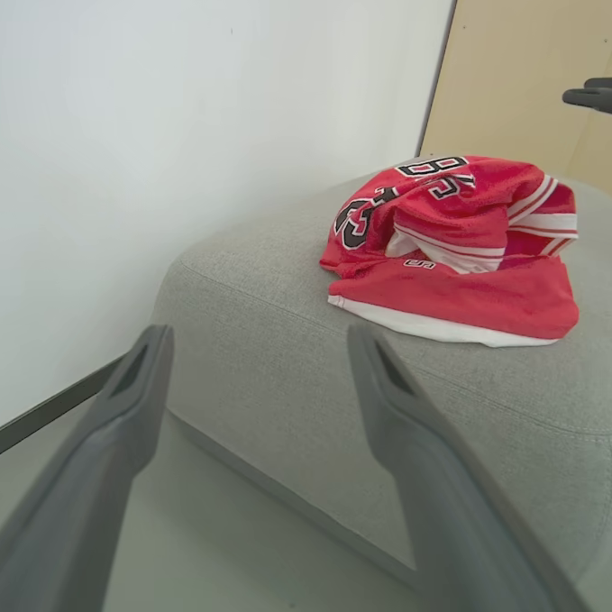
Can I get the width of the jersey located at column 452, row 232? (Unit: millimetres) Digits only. 223
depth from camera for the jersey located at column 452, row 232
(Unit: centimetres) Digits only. 38.5
